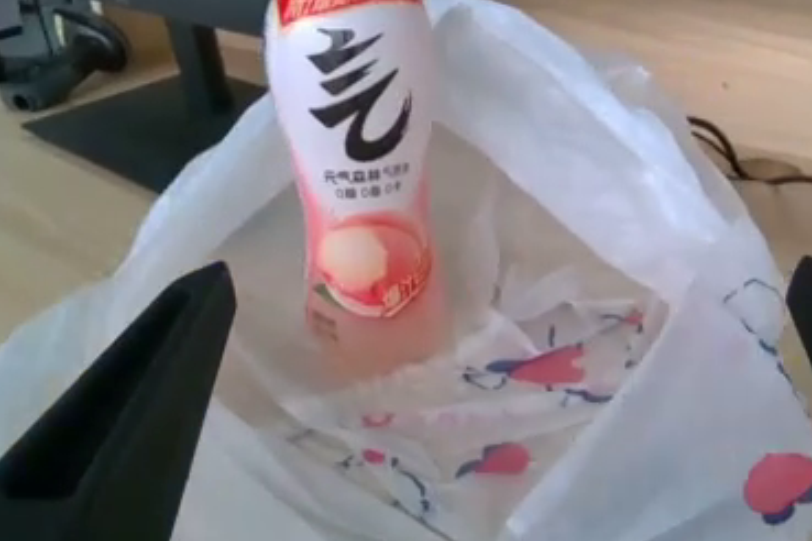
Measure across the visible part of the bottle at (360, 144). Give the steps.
True size ≈ 5.4 cm
Opposite edges: (290, 148), (426, 141)
Size in the image = sqrt((426 - 290)^2 + (148 - 141)^2) = 136 px
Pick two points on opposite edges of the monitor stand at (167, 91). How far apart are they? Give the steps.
True size ≈ 13.8 cm
Opposite edges: (90, 160), (216, 50)
Size in the image = sqrt((216 - 90)^2 + (160 - 50)^2) = 167 px
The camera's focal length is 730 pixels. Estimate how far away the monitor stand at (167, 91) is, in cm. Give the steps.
Distance from the camera = focal length * true size / size in the image = 730 * 13.8 / 167 = 60.3 cm
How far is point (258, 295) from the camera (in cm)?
37.8
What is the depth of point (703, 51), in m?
0.559
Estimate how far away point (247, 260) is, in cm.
36.6
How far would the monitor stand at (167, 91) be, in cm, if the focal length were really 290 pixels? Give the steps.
Distance from the camera = focal length * true size / size in the image = 290 * 13.8 / 167 = 24.0 cm
